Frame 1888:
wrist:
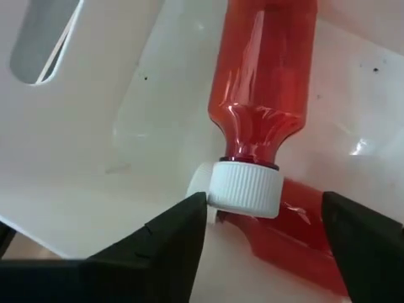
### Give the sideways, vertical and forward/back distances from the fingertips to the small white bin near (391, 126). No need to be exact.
Travel 69 mm to the right, 20 mm up and 43 mm forward.

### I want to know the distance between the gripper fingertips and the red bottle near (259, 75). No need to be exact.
The fingertips are 51 mm from the red bottle near (259, 75).

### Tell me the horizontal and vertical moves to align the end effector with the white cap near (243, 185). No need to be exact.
Slide 9 mm to the left and 8 mm up.

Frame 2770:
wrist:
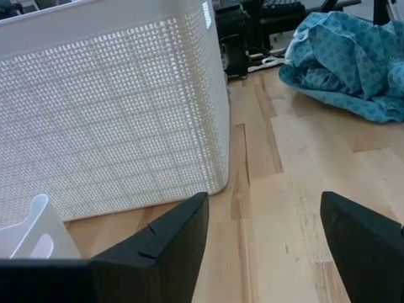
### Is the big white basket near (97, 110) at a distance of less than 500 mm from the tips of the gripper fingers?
Yes.

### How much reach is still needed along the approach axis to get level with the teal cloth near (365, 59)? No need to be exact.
About 299 mm.

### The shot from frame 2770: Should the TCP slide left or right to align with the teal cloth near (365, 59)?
Right for the teal cloth near (365, 59).

